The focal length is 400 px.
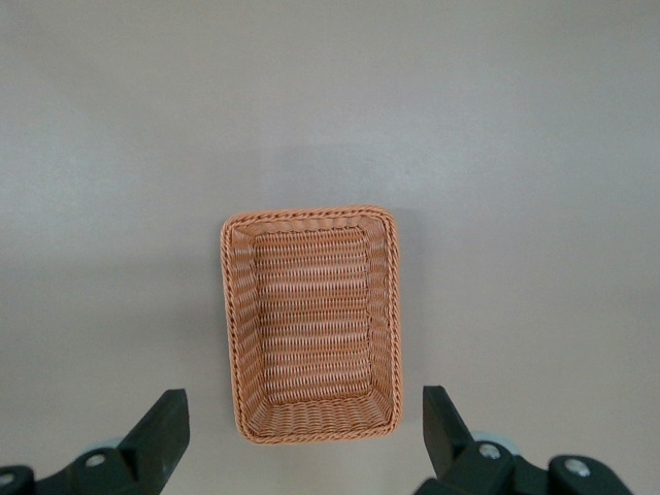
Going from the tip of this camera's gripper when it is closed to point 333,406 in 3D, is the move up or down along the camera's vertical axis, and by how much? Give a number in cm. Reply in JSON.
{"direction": "down", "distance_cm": 18.9}

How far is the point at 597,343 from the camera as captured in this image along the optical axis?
63.7 centimetres

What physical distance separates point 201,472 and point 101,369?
0.23 meters

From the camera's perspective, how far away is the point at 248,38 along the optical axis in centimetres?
57.5

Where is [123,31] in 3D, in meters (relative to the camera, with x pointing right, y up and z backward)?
(-0.302, 0.315, -0.571)

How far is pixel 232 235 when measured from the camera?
559 millimetres

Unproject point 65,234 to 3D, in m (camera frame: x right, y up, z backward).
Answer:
(-0.406, 0.022, -0.602)

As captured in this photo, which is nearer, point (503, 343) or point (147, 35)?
point (147, 35)

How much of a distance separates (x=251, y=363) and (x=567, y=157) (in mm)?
574

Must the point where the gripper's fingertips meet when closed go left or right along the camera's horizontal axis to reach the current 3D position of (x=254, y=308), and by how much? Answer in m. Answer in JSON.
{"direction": "left", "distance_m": 0.109}

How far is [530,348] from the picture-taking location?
637 mm

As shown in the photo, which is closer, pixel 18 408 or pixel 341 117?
pixel 341 117

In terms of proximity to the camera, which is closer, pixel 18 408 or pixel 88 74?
pixel 88 74

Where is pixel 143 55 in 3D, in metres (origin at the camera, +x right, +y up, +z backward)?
(-0.274, 0.282, -0.575)

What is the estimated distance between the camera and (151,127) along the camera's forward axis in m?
0.59

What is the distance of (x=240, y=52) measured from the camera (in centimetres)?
57.7

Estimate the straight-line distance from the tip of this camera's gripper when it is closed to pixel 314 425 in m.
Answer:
0.48

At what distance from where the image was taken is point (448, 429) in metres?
0.12

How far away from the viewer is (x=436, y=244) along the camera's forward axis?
61.6 centimetres

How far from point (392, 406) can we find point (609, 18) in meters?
0.65

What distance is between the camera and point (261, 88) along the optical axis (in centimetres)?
58.4

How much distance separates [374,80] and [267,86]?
15.8cm

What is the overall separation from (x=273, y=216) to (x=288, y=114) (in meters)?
0.16

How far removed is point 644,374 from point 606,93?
1.483 feet

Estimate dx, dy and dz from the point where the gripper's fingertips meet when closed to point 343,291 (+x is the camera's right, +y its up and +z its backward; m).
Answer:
(0.029, -0.005, -0.454)
